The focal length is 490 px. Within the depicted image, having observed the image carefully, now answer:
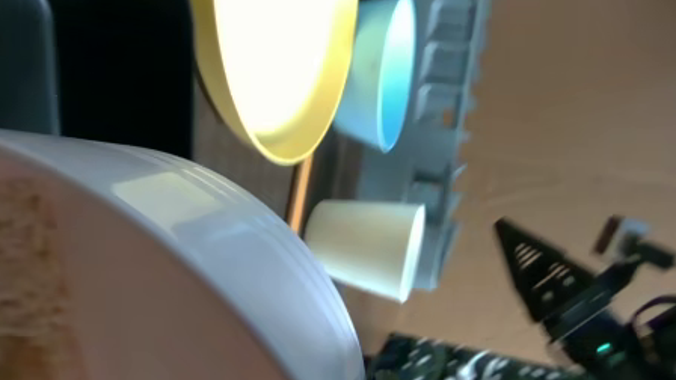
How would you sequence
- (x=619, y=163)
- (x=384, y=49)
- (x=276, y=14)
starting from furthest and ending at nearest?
(x=619, y=163), (x=384, y=49), (x=276, y=14)

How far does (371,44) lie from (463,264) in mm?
761

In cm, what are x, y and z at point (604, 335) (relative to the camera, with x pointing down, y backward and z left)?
(13.0, -42.1, -23.7)

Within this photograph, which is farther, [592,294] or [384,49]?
[592,294]

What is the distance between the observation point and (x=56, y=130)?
15.3cm

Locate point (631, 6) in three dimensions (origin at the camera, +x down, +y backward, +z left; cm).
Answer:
(-34.6, -92.8, -55.4)

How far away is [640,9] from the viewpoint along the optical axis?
924mm

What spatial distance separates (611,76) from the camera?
36.88 inches

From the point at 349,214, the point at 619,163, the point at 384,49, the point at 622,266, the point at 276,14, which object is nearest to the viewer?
the point at 276,14

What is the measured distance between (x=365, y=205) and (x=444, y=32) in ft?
0.64

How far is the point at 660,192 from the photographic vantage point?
3.019 feet

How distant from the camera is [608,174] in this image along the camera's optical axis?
37.06 inches

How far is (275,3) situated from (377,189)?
24.1 centimetres

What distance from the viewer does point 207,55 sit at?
0.20 m

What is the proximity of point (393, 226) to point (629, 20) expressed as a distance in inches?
33.33

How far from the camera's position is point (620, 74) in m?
0.93

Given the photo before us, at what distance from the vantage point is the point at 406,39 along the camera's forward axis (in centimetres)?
42.6

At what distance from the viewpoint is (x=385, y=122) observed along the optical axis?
42.9 cm

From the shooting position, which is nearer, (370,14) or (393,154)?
(370,14)

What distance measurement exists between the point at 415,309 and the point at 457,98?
67.7 centimetres

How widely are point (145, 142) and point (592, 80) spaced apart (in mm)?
982

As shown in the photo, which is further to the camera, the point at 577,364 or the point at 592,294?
the point at 577,364

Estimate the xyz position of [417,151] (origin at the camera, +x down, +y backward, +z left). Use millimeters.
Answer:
(-37, -475, -76)
